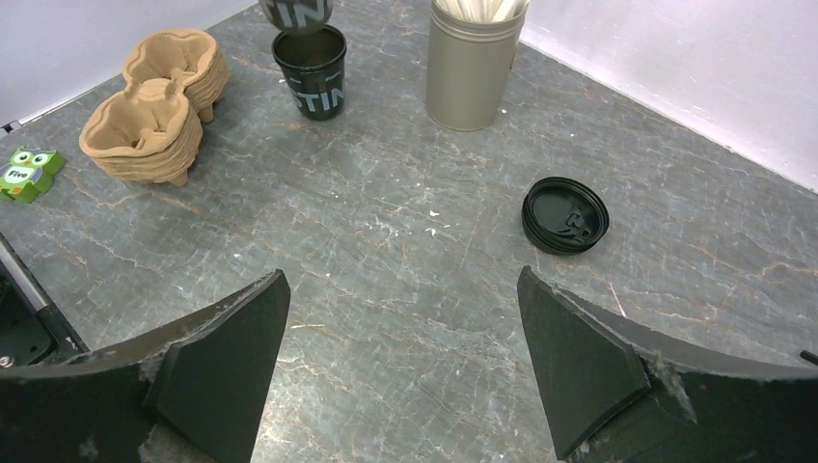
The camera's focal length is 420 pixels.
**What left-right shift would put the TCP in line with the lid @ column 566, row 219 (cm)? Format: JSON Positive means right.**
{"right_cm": 18.0}

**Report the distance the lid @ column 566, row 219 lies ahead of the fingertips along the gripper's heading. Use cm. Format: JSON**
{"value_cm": 22.5}

